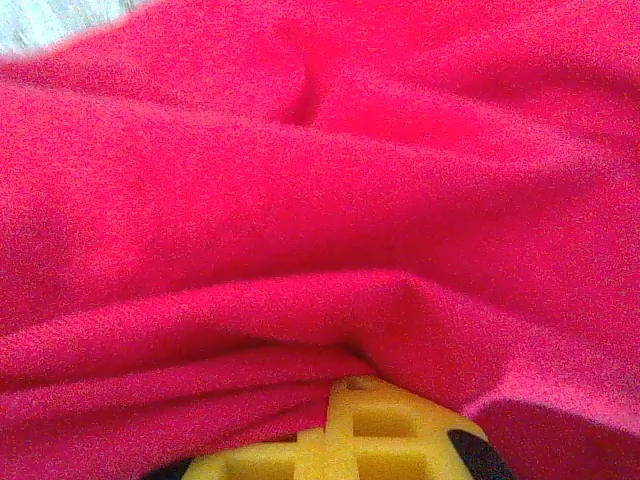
What is the depth value of the spot at pixel (427, 312)?

7.1cm.

What is the depth value of the spot at pixel (385, 241)?

7.8cm.

What is the depth value of the spot at pixel (281, 56)?

12.3cm.

What is the depth value of the spot at pixel (102, 413)?

5.4cm.

